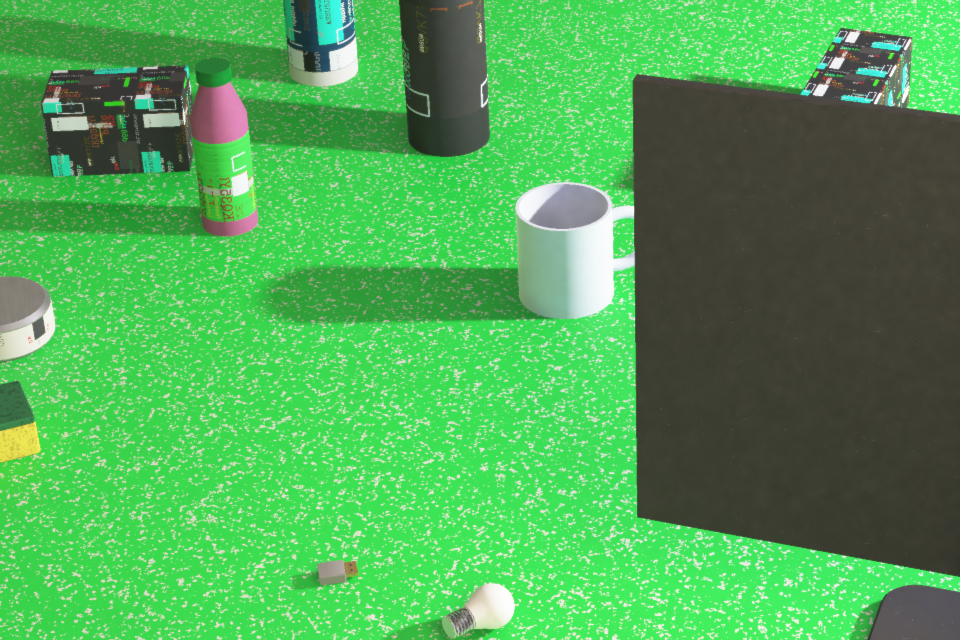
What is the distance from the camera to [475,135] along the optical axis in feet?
7.392

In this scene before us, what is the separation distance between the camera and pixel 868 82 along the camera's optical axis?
86.32 inches

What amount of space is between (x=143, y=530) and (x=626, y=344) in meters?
0.428

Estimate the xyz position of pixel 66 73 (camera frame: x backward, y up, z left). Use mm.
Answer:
(-2261, 227, 380)

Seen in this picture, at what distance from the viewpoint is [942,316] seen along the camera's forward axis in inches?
57.93

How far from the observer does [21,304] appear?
200.4 centimetres

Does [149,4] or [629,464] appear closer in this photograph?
[629,464]

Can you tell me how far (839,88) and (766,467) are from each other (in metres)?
0.692

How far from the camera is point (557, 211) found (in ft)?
6.716

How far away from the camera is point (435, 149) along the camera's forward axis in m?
2.252

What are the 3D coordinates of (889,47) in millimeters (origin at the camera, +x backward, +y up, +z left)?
(-2249, 249, -374)

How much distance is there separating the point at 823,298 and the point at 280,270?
2.343 feet

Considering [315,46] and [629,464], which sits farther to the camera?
[315,46]

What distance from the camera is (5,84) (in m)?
2.416

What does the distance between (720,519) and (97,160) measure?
0.856m

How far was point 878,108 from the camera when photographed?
1.415 m

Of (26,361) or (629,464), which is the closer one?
(629,464)
